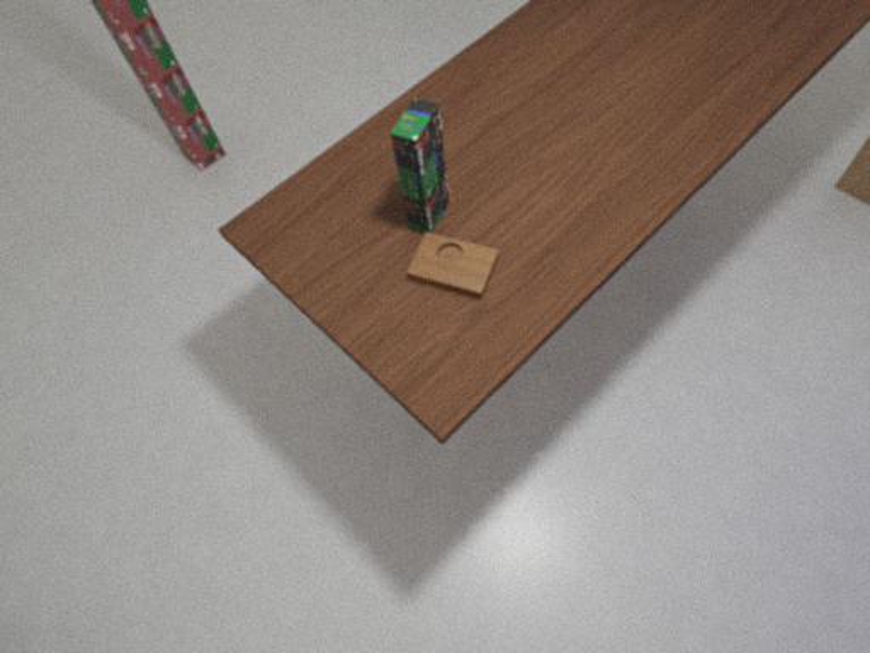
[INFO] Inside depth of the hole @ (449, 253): 13 mm
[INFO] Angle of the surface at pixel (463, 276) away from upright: 90°
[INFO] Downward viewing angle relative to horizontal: 60°
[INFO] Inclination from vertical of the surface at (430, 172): 0°
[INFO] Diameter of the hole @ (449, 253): 50 mm
